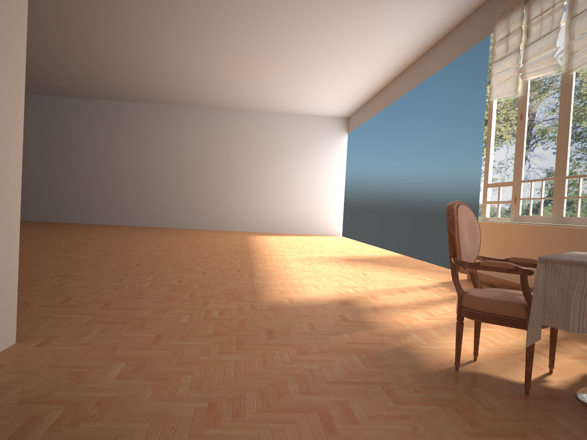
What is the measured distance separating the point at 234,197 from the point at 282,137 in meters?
2.54

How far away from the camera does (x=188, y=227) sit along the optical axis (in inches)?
657

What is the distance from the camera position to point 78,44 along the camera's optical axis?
10.6 metres

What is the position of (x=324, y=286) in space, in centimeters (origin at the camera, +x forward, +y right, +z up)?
(557, 34, -66)

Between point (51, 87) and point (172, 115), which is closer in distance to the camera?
point (51, 87)

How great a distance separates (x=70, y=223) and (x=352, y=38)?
37.0 ft

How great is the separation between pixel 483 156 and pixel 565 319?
11398mm

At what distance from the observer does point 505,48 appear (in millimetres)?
6465

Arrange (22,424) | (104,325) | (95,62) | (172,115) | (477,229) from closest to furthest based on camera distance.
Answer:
(22,424)
(477,229)
(104,325)
(95,62)
(172,115)

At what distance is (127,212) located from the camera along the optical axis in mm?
16497

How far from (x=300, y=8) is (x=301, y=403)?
7.20 m

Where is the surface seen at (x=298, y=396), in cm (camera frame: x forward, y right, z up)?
(226, 2, -76)

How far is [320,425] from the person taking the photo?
1.96m

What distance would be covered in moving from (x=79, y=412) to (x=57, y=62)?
12094mm

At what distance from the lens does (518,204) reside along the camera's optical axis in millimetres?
6050

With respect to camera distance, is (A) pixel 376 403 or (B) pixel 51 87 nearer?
(A) pixel 376 403

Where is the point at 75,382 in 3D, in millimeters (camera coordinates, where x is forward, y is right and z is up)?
(2283, -980, -702)

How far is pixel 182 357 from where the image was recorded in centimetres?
273

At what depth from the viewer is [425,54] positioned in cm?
984

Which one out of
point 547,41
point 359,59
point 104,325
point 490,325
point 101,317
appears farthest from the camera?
point 359,59

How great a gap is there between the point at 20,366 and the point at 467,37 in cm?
774

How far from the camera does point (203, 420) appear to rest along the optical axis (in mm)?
1952

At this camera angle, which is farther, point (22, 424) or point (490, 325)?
point (490, 325)
